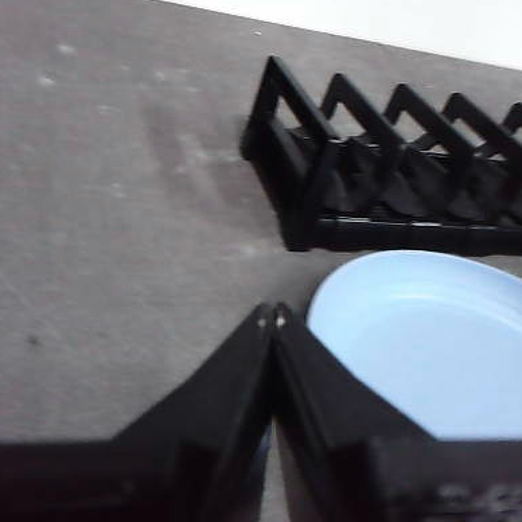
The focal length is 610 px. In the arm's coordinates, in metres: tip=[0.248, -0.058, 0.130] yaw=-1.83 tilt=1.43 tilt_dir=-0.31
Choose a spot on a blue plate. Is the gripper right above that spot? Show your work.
Blue plate: pixel (476, 347)
Going straight down, the gripper lands: below the image
Error right in the image ≈ 0.150 m
Error up in the image ≈ 0.149 m
Image right, in the arm's axes = (cos(yaw), sin(yaw)) = (cos(-1.83), sin(-1.83)) = (-0.256, -0.967)
Image up, in the arm's axes = (-sin(yaw), cos(yaw)) = (0.967, -0.256)
Move = error right × image right + error up × image up = 0.150 × (-0.256, -0.967) + 0.149 × (0.967, -0.256) = (0.106, -0.183) m
New position = tip + move = (0.248, -0.058) + (0.106, -0.183) = (0.354, -0.241) m
Distance to move = √(0.106² + (-0.183)²) = 0.211 m
Lined up (within 0.02 m)? 0.211 ≥ 0.02, so no
